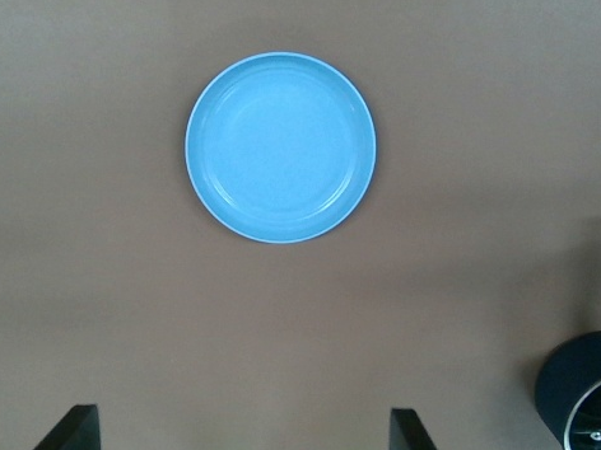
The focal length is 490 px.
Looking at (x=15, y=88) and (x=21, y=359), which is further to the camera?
(x=21, y=359)

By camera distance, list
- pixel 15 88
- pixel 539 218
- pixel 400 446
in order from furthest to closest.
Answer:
pixel 539 218 → pixel 15 88 → pixel 400 446

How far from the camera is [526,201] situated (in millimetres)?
562

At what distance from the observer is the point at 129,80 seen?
51.2cm

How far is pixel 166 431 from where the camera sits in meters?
0.63

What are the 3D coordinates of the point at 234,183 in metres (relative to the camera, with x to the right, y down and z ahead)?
(-0.072, -0.045, 0.539)

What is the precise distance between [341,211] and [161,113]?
0.22 m

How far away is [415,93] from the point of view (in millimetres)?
526

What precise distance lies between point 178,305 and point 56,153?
0.22m

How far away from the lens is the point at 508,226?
56.9cm

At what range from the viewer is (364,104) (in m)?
0.51

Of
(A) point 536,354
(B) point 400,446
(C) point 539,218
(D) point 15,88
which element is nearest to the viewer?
(B) point 400,446

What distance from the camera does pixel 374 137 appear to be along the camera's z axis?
51.8cm

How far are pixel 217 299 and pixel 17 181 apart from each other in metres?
0.26

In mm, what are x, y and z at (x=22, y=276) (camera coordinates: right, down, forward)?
(-328, 61, 563)

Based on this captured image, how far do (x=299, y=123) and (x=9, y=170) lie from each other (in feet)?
1.06

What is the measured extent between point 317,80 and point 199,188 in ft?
0.55

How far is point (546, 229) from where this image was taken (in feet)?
1.88

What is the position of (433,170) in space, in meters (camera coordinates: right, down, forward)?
(0.146, -0.059, 0.549)

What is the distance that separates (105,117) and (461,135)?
383 mm

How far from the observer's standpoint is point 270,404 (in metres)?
0.62

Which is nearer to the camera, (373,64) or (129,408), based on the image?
(373,64)

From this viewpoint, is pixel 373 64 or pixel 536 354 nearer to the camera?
pixel 373 64
